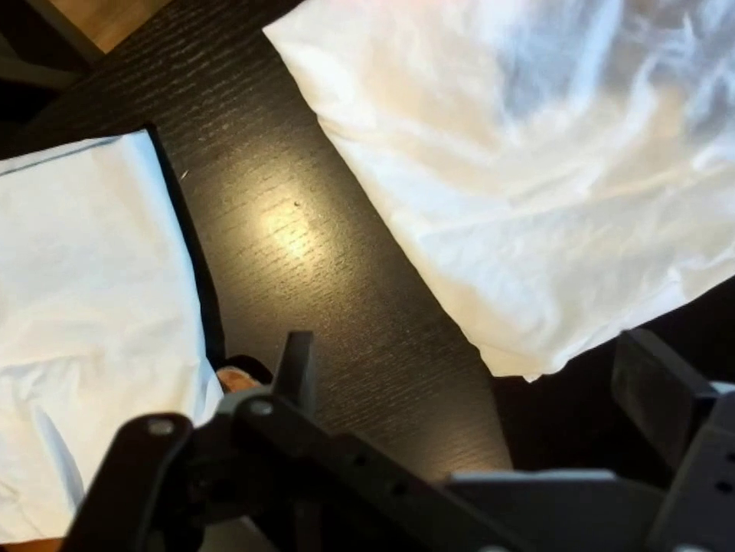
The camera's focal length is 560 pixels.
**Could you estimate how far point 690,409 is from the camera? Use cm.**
Roughly 12.6 cm

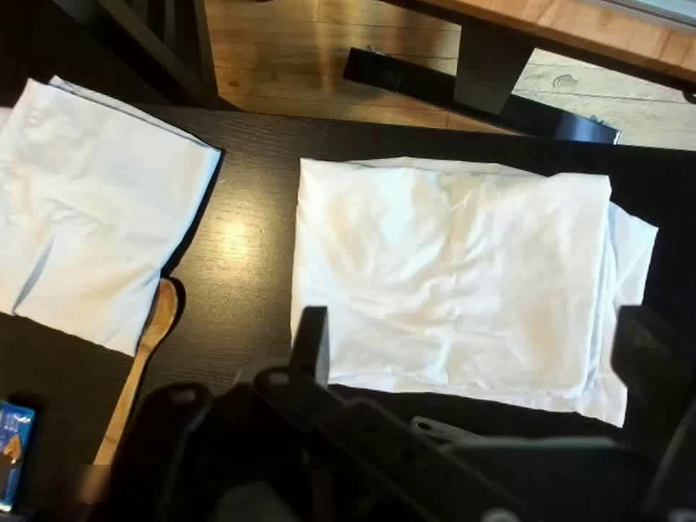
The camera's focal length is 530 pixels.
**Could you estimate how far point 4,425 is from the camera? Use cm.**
Roughly 66.2 cm

